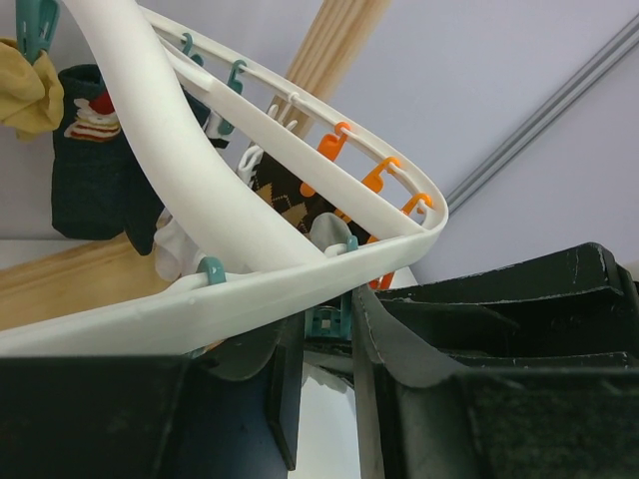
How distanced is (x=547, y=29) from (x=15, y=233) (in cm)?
85.6

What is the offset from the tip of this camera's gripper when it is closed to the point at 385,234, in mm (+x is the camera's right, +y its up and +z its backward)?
(25, 22, -19)

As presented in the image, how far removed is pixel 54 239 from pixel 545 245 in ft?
2.82

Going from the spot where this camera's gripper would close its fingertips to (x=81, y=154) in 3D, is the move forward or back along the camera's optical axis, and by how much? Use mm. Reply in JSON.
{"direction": "forward", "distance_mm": 229}

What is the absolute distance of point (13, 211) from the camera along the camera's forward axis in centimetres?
52.1

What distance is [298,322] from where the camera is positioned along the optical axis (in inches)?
3.97

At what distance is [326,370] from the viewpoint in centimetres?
17.4

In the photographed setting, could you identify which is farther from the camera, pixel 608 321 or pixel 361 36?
pixel 361 36

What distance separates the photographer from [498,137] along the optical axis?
79.6 centimetres

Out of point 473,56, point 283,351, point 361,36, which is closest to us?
point 283,351

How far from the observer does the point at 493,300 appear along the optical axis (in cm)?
15.1

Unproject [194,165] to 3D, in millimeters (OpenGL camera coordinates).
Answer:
(-42, 24, -124)

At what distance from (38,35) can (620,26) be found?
828mm

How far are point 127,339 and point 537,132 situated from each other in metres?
0.86

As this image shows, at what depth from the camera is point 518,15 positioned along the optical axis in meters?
0.57

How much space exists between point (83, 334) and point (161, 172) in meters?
0.06

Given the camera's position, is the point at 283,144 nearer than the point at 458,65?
Yes

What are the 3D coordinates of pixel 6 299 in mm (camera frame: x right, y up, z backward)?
(-407, -76, -493)

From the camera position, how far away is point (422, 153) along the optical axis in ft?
2.46

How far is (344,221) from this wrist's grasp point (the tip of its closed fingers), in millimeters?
47

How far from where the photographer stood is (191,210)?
12.1cm

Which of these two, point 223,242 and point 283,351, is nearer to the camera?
point 283,351

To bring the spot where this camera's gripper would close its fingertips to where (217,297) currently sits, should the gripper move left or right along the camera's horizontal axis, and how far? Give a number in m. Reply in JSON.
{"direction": "left", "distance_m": 0.027}

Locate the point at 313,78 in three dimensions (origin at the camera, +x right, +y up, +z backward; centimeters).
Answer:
(-1.1, 14.8, -35.5)

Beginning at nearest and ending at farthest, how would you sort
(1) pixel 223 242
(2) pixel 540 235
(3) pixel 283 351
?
1. (3) pixel 283 351
2. (1) pixel 223 242
3. (2) pixel 540 235

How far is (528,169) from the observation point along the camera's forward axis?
31.10 inches

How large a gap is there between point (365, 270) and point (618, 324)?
0.09 m
